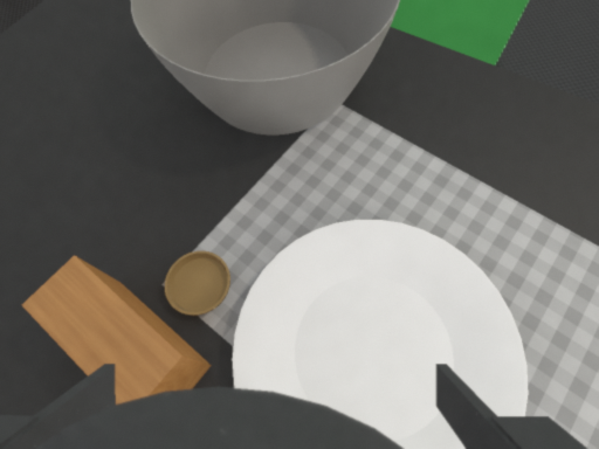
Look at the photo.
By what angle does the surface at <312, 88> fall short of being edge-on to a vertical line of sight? 13°
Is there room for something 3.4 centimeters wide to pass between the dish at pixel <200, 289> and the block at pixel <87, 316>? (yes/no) No
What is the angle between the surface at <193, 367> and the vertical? 0°
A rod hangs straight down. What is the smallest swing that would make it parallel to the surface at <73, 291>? 90°
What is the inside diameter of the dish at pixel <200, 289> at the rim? 5.6 centimeters
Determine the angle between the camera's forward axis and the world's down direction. 25°
